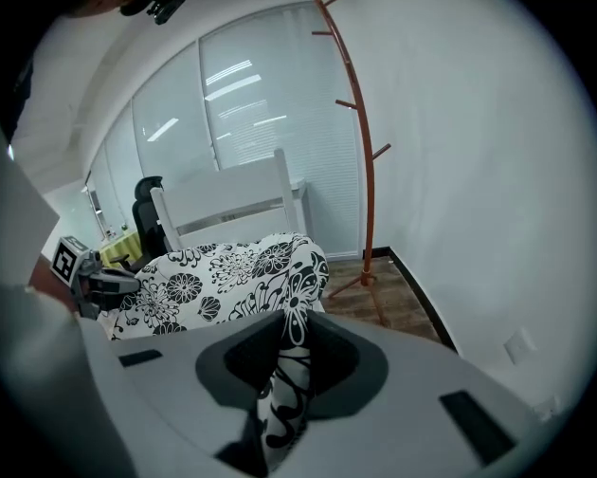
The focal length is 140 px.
i need the depth for the spot at (196, 193)
Answer: 274 mm.
Estimate the camera's range to the spot at (316, 116).
Answer: 785 mm.
Depth reading at the spot at (369, 350)?
Answer: 62 mm.
What's the range from the camera to the spot at (413, 243)?
Answer: 851 mm.
Can you tell how far the spot at (216, 129) is from the camera?
Answer: 847 mm.
ok so the spot at (324, 126) and the spot at (340, 222), which one is further away from the camera in this shot
Answer: The spot at (340, 222).
